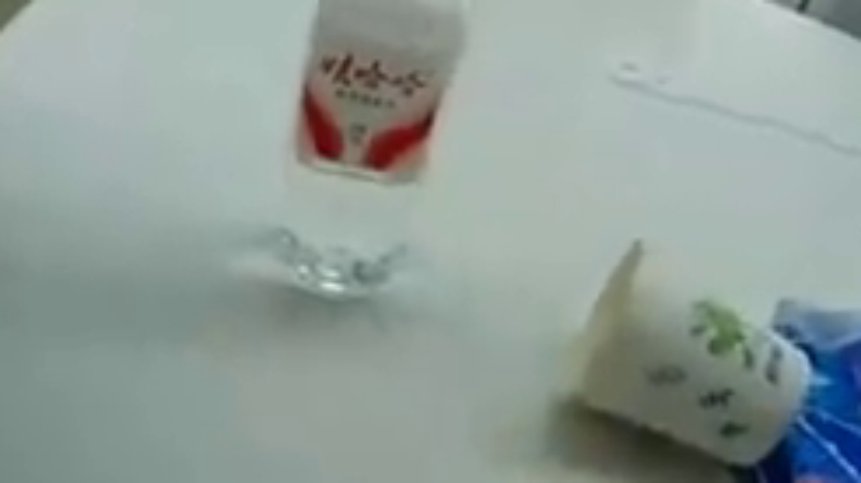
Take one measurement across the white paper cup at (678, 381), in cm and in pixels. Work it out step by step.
Real size ≈ 5.3 cm
Edge pixels: (648, 429), (728, 306)
Size in the image = √((728 − 648)² + (429 − 306)²) = 147 px
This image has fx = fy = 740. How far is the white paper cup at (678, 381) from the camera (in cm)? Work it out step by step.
Depth = focal length × real size / size in the image = 740 × 5.3 / 147 = 26.7 cm
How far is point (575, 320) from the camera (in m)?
0.33
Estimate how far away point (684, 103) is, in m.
0.60
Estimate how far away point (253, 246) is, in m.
0.31
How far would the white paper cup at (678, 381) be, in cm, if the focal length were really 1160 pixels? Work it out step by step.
Depth = focal length × real size / size in the image = 1160 × 5.3 / 147 = 41.8 cm
